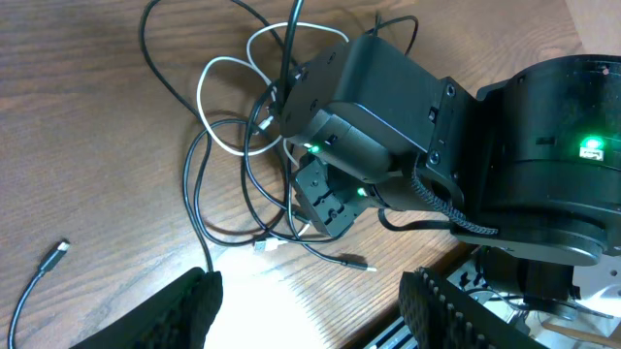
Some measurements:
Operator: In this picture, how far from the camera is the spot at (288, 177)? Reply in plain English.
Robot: It's 15 inches away.
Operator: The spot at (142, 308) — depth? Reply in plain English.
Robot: I'd say 3 inches.
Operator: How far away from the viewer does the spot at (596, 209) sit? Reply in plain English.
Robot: 5 inches from the camera.
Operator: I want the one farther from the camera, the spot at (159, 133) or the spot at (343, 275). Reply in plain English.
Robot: The spot at (343, 275) is further away.
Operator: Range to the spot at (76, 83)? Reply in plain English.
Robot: Roughly 12 inches.
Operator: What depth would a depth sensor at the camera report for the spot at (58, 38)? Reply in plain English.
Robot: 12 inches, roughly.
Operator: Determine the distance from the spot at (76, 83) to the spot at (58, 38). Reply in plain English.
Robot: approx 2 inches
